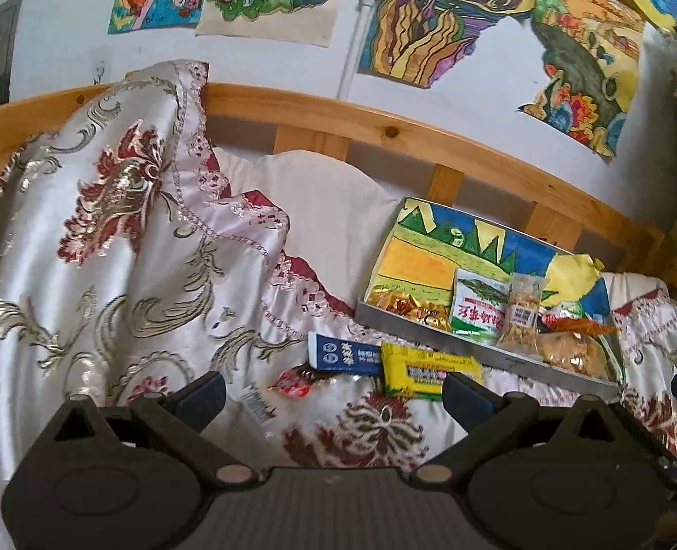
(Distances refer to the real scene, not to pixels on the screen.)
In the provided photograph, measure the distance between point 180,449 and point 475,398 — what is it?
0.314 feet

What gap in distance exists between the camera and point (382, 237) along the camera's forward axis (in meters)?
0.454

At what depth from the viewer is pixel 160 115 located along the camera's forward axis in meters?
0.305

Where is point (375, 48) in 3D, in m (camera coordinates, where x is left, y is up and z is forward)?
(-0.062, 0.375, 0.473)

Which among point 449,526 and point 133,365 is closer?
point 449,526

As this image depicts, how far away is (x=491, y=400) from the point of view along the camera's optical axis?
0.330 ft

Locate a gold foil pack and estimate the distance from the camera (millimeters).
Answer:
[408, 305], 387 millimeters

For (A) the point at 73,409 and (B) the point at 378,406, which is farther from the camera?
(B) the point at 378,406

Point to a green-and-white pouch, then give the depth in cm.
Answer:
(479, 307), 38.6 cm

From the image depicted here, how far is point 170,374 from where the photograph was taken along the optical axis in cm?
19.9

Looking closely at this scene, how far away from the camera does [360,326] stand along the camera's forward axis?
1.190 feet

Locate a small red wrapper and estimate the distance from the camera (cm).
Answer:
(293, 383), 26.2 cm

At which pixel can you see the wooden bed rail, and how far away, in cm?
(378,127), 48.3 cm

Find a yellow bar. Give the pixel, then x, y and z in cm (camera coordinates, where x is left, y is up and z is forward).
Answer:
[426,372], at (-7.8, -8.5, 28.5)

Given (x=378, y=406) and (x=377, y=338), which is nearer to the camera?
(x=378, y=406)

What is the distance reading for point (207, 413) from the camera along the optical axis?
0.380 feet

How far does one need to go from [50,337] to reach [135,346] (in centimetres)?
7.0

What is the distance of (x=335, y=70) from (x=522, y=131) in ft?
1.121

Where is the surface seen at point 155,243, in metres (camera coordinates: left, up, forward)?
(0.183, 0.033, 0.305)

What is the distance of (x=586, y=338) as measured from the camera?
0.318 meters

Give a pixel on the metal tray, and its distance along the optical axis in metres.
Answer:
[507, 362], 0.323 metres

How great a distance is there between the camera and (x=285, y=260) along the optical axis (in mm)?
378

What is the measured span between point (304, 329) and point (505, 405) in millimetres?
266
